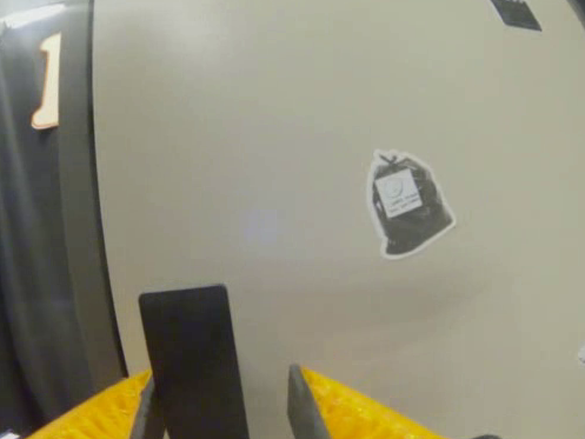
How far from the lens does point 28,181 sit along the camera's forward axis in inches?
28.13

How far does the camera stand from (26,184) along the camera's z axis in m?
0.711

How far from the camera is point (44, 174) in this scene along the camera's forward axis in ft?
2.411

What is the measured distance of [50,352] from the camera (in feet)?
2.115

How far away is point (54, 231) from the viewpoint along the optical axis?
2.355 feet

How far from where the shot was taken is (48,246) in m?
0.703

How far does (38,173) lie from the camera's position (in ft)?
2.394

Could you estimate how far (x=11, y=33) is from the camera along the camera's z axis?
2.593 feet
